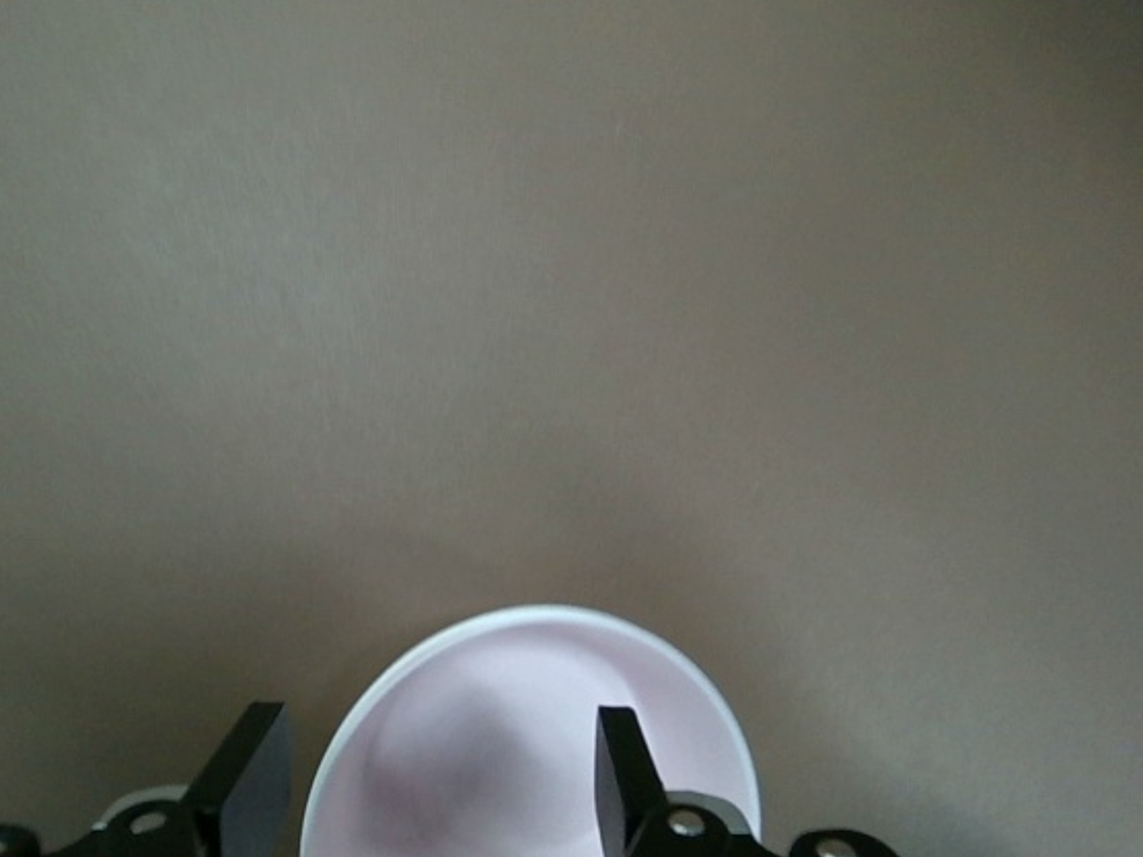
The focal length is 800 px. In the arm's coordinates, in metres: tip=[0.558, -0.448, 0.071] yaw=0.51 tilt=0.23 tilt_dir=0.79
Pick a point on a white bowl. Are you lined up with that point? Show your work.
White bowl: at (451, 802)
Where the gripper would land: (412, 670)
Offset right in the picture ≈ 0.012 m
Offset up in the picture ≈ -0.046 m
Picture right, in the arm's axes = (cos(yaw), sin(yaw)) = (cos(0.51), sin(0.51)) = (0.873, 0.488)
Picture up, in the arm's axes = (-sin(yaw), cos(yaw)) = (-0.488, 0.873)
Move = offset right * picture right + offset up * picture up = 0.012 * (0.873, 0.488) + (-0.046) * (-0.488, 0.873) = (0.033, -0.034) m
Target = tip + move = (0.558, -0.448) + (0.033, -0.034) = (0.591, -0.482) m
Distance to move = sqrt(0.033^2 + (-0.034)^2) = 0.047 m
Lined up (within 0.02 m)? 0.047 >= 0.02, so no
